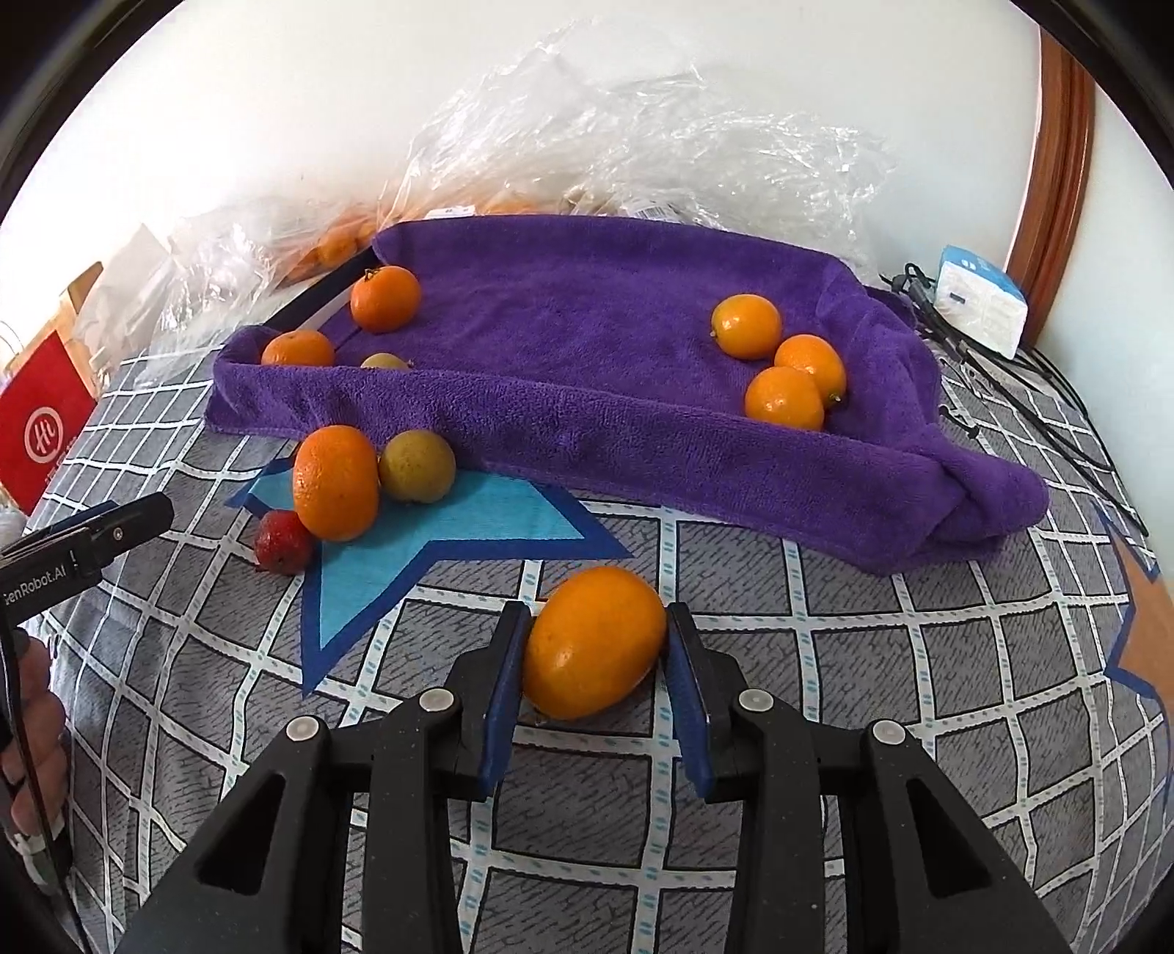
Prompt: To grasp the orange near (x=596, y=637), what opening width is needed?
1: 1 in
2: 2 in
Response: 1

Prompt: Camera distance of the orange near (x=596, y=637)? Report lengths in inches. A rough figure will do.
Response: 4 in

